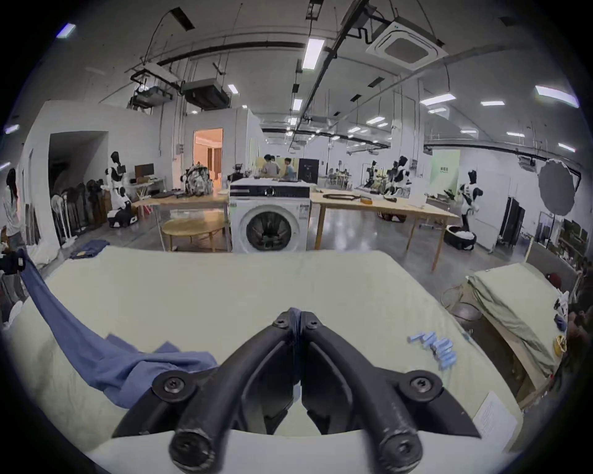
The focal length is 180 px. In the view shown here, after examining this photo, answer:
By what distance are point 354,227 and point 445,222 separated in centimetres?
178.1

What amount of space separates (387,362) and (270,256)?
0.627 m

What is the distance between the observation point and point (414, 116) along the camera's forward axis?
4.326 meters

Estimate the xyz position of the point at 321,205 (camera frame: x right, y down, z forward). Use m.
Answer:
(0.182, -0.236, 1.284)

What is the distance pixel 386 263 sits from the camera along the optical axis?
0.778 metres

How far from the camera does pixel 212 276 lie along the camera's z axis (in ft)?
2.017

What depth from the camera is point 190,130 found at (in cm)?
469.9

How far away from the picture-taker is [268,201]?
1.200 metres

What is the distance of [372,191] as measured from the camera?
5.329 ft

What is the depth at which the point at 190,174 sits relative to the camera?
1294 mm

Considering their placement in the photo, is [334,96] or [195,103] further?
[334,96]

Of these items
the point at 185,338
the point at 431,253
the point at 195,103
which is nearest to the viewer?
the point at 185,338

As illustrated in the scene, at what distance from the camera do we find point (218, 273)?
63.7cm

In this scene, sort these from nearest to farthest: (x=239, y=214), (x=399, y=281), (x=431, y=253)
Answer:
1. (x=399, y=281)
2. (x=239, y=214)
3. (x=431, y=253)

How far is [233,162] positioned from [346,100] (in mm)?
6146

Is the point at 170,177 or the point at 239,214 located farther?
the point at 170,177

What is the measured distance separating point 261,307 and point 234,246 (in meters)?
0.922

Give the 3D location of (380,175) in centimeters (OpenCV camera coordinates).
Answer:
(310.8, -231.1, 582.3)

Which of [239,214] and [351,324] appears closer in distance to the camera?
[351,324]

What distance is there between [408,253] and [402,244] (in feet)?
1.102

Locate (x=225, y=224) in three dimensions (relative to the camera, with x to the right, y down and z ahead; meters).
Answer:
(-0.674, -0.122, 1.565)

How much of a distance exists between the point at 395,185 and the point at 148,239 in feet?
16.163

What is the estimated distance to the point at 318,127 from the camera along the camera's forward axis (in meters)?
6.979
